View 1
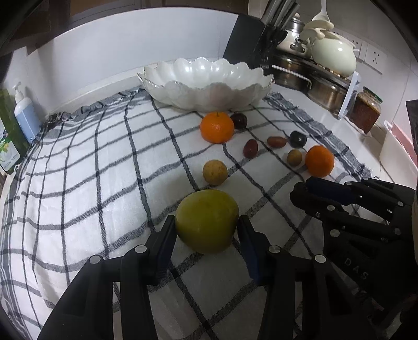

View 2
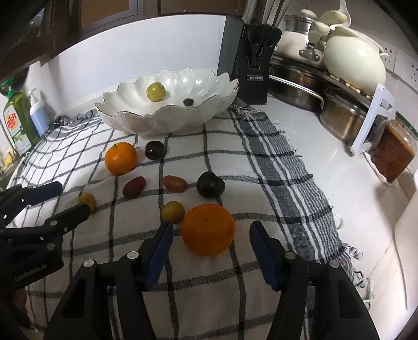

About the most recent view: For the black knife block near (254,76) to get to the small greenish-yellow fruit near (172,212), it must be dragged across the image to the left.
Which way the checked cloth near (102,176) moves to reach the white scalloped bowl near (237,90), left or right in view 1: right.
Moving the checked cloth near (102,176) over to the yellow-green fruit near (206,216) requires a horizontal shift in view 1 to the right.
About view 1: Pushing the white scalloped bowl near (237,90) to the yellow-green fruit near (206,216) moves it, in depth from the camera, closer
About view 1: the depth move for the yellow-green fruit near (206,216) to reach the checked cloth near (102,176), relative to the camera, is farther
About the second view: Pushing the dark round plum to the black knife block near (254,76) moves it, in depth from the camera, farther
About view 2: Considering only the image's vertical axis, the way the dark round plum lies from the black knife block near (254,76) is down.
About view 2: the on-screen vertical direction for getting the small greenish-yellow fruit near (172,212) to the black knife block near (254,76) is up
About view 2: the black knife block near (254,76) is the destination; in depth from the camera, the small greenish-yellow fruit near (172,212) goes farther
